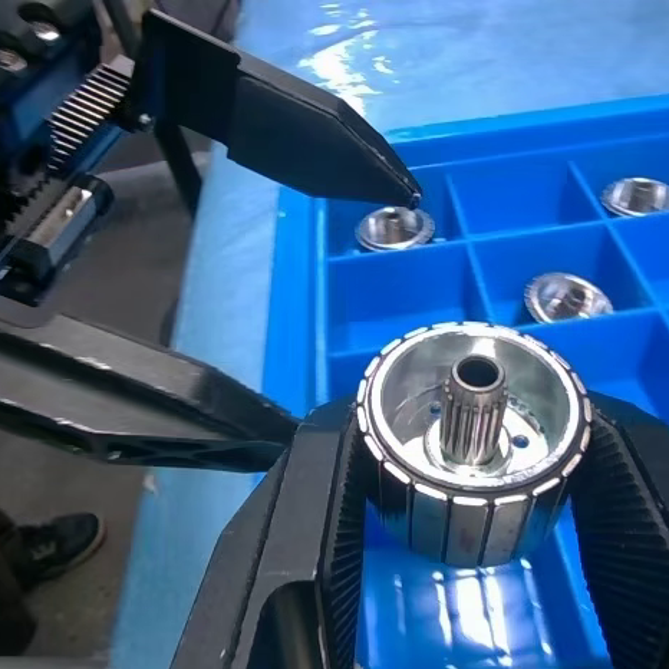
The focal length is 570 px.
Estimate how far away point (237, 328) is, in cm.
26.3
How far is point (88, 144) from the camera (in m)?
0.117
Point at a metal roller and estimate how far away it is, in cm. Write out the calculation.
Location: (474, 417)
Opposite edges: (416, 552), (509, 329)
Span in the image = √((509 - 416)² + (552 - 329)²) = 242 px
Actual span ≈ 3.7 cm
Distance = focal length × actual span / span in the image = 570 × 3.7 / 242 = 8.7 cm
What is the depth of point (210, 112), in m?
0.130
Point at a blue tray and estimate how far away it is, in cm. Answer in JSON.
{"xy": [536, 201], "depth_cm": 26.4}
